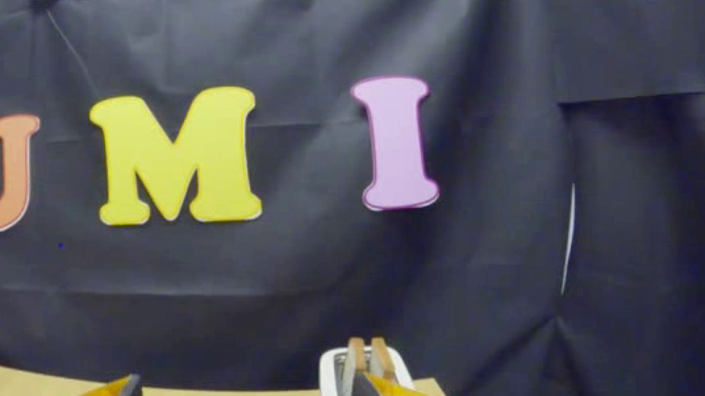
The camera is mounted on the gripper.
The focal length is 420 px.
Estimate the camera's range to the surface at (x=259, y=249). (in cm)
84.3

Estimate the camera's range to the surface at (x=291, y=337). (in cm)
85.2

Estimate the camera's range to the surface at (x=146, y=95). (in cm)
80.9

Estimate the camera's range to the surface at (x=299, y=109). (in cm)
87.4

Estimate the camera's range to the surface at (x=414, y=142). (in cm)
89.1

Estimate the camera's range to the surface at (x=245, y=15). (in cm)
85.2

